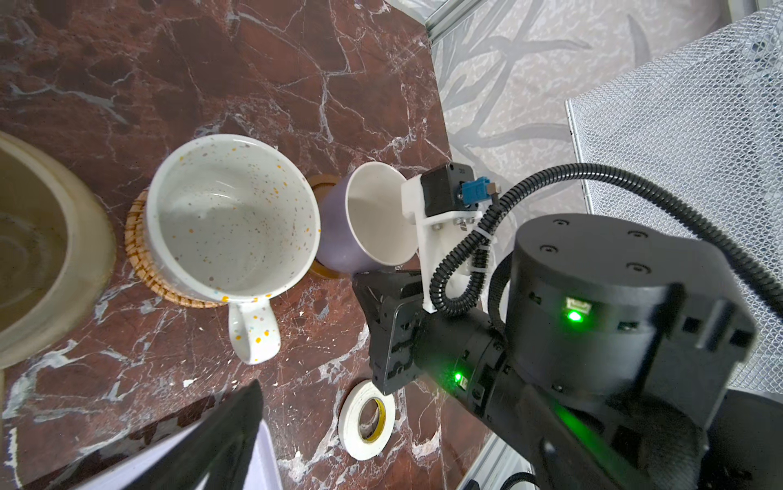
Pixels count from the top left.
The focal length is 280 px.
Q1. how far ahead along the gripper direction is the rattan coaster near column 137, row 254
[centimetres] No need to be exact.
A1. About 11 centimetres along the axis.

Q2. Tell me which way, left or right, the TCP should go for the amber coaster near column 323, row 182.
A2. Left, no doubt.

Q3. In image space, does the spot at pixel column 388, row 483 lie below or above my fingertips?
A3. The spot at pixel column 388, row 483 appears below the fingertips in the picture.

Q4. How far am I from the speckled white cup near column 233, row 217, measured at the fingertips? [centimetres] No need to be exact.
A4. Around 20 centimetres to the speckled white cup near column 233, row 217.

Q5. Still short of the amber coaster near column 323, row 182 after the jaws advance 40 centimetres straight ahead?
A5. No

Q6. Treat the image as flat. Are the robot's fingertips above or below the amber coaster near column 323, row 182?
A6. In the image, the robot's fingertips are below the amber coaster near column 323, row 182.

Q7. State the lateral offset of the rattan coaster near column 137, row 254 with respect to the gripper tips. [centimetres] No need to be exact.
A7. 18 centimetres to the left or so.

